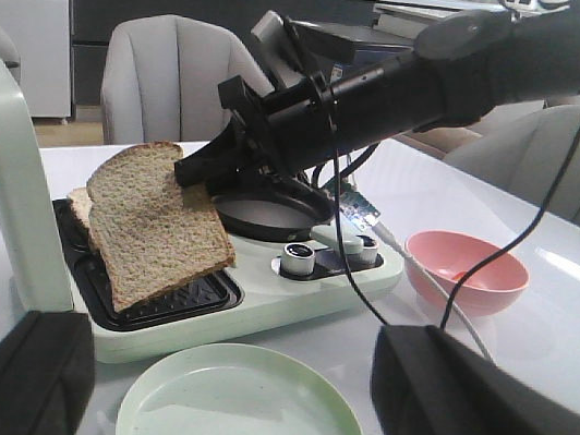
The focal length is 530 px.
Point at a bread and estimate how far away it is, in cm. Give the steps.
Position in the image: (157, 231)
Opposite edges: (94, 244), (207, 194)
Size in pixels = sqrt((207 - 94)^2 + (244 - 194)^2) = 124 px
Actual size: about 10.1 cm
Distance = focal length * actual size / size in pixels = 530 * 10.1 / 124 = 43.2 cm
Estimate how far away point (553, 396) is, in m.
0.49
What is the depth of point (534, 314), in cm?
62.6
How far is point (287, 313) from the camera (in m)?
0.50
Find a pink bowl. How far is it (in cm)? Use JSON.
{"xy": [448, 253], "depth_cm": 65.9}
